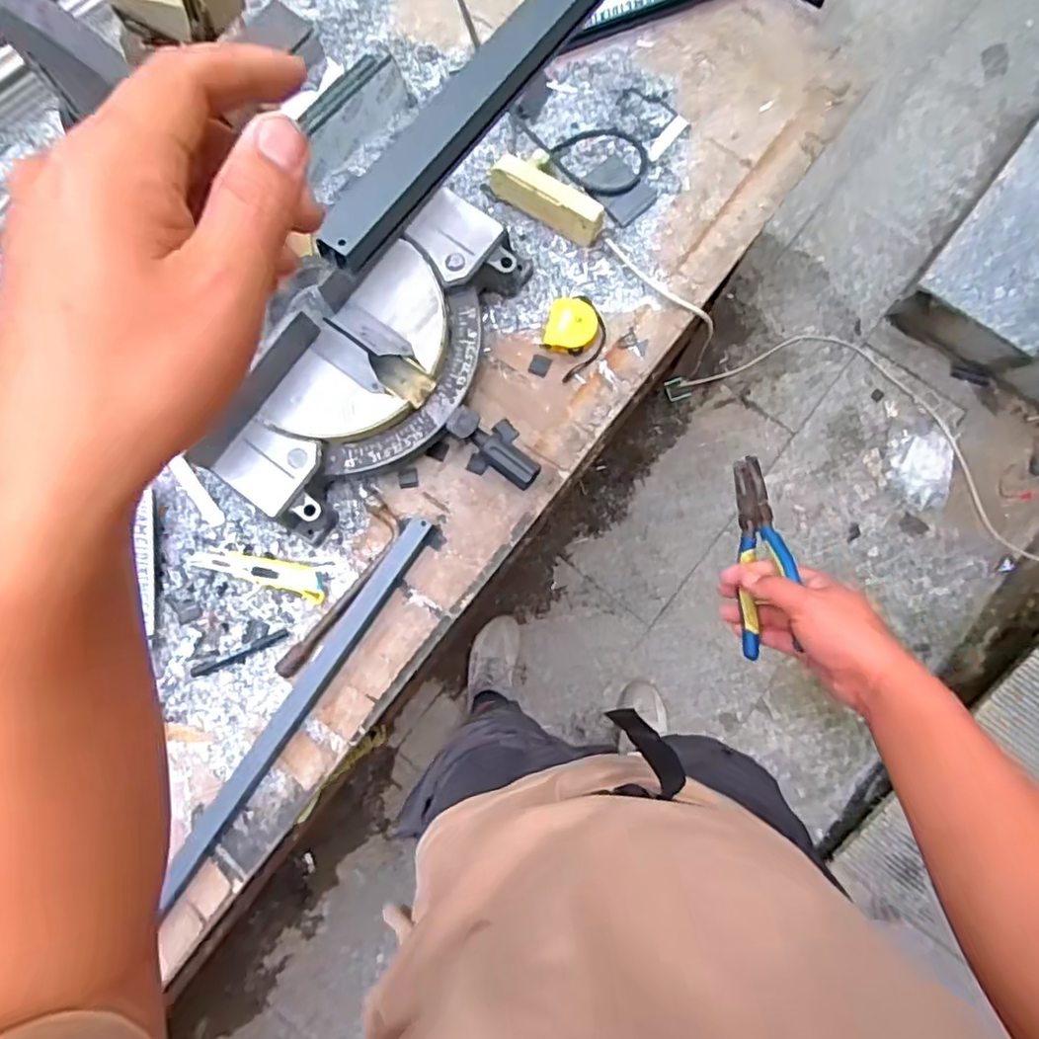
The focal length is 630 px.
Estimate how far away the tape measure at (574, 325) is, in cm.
85.9
